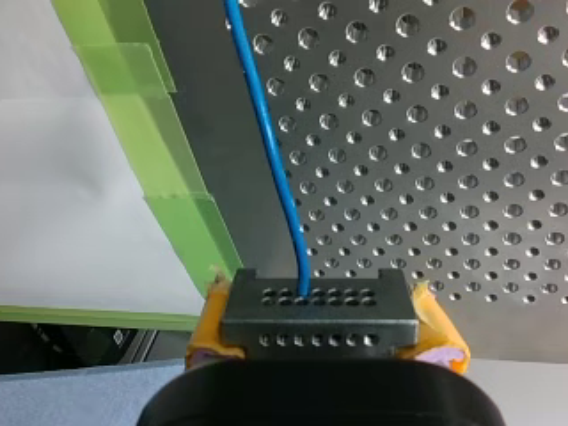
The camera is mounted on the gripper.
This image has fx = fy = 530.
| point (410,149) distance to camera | 24.8 cm |
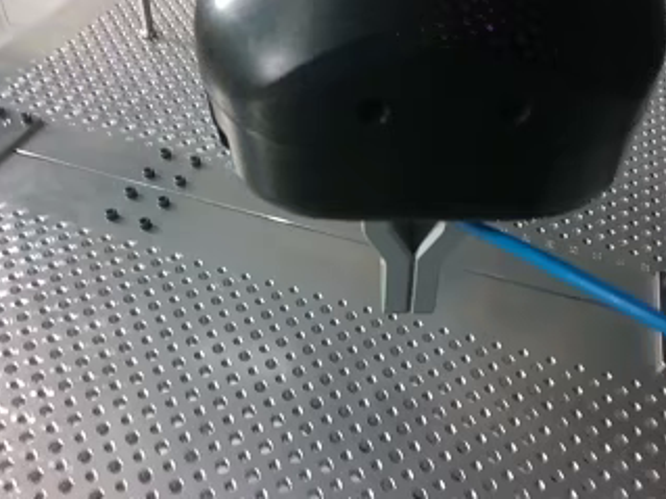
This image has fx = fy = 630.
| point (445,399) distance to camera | 42.7 cm |
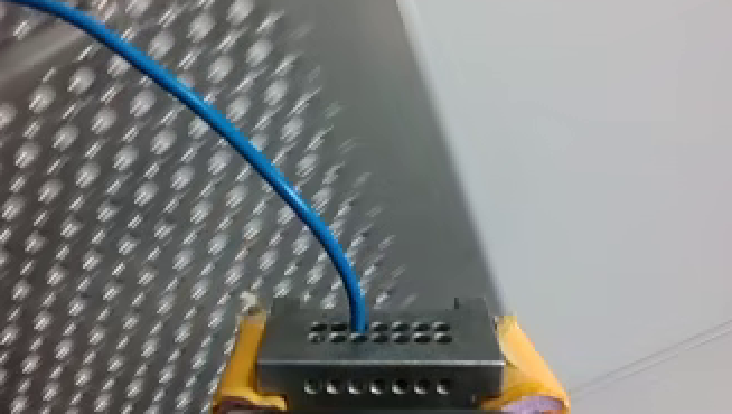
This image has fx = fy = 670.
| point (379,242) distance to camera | 37.4 cm |
